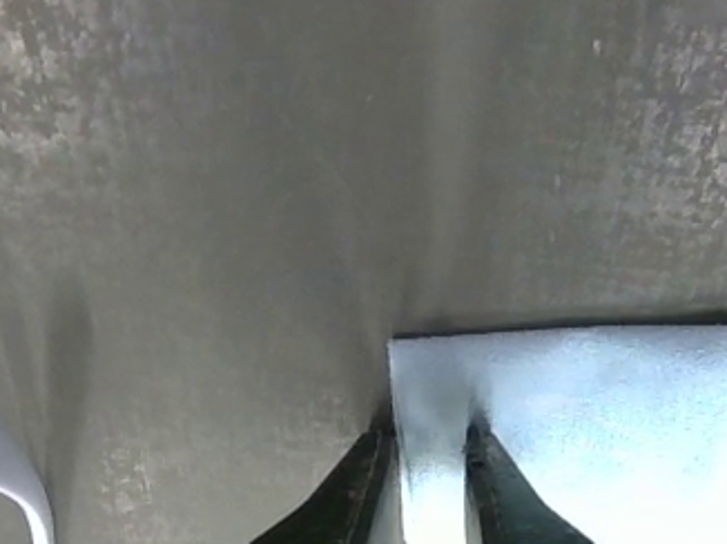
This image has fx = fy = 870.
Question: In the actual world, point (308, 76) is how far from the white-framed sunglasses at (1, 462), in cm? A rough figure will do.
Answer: 8 cm.

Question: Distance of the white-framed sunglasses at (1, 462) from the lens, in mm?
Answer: 136 mm.

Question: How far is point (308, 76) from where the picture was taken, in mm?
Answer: 115 mm.

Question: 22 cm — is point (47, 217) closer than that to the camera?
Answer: Yes.

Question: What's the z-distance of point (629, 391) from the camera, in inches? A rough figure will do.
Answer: 5 in.

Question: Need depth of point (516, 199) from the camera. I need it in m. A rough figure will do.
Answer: 0.12 m.

